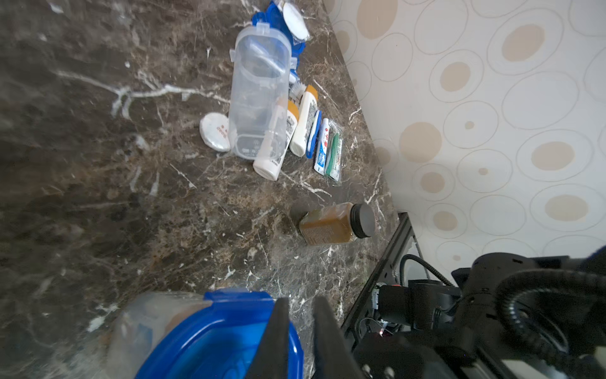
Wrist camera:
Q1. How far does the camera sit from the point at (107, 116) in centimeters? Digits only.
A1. 19.6

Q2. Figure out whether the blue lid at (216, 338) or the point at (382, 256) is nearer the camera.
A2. blue lid at (216, 338)

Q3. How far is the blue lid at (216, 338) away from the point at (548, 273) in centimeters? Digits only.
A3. 17.7

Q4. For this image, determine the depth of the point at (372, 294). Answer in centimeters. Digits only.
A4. 42.3

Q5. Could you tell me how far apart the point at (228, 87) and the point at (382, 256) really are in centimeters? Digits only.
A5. 46.1

